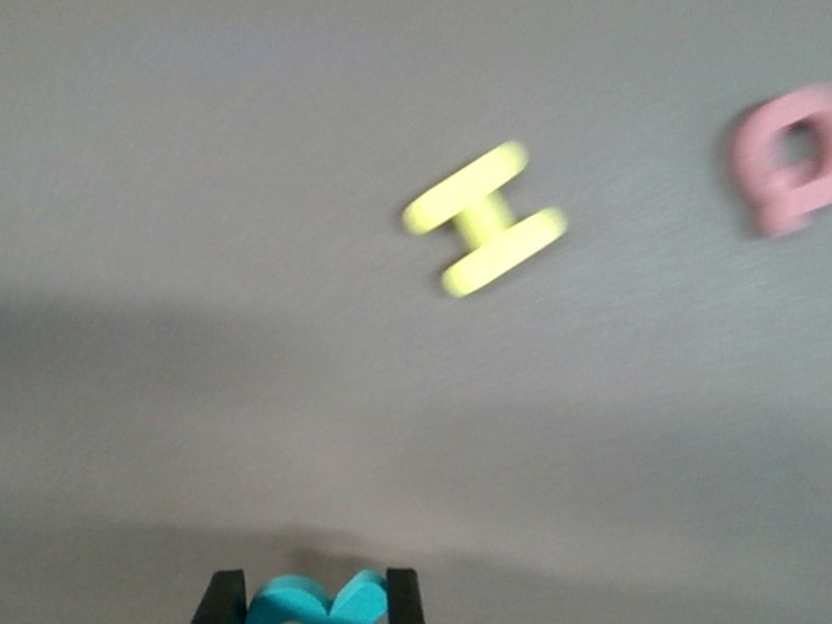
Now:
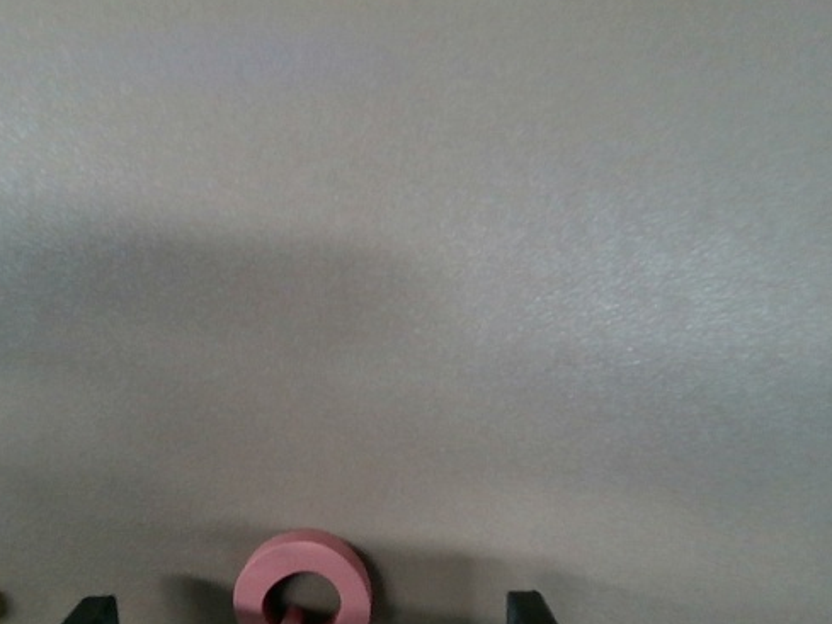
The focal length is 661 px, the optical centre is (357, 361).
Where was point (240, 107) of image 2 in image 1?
out of view
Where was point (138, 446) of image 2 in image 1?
[645, 26]
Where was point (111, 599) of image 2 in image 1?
on the gripper
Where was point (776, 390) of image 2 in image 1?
out of view
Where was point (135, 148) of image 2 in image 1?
out of view
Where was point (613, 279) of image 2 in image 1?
out of view
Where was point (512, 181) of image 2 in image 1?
out of view
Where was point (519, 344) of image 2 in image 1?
out of view
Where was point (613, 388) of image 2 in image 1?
out of view
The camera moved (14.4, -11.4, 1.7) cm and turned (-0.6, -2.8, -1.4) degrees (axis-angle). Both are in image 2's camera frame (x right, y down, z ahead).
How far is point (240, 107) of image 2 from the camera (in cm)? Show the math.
Same point in image 1: out of view, so can't triangulate
Depth ≈ 15.1 cm
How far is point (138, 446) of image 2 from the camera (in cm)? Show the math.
Same point in image 1: (645, 26)
Lens distortion: small
With the camera's turn undone = (645, 26) rotated by (0.6, 2.8, 1.4) degrees = (695, 17)
Disparity in x = 695 - 138 = 557 px
Pixels from centre = 695 - 357 = 338 px
Depth = (focal length * move right - pixels from centre * move ahead) / disparity = (661 * 14.4 - 338 * 1.7) / 557 = (9518.4 - 574.6) / 557 = 8943.8 / 557 = 16.1 cm
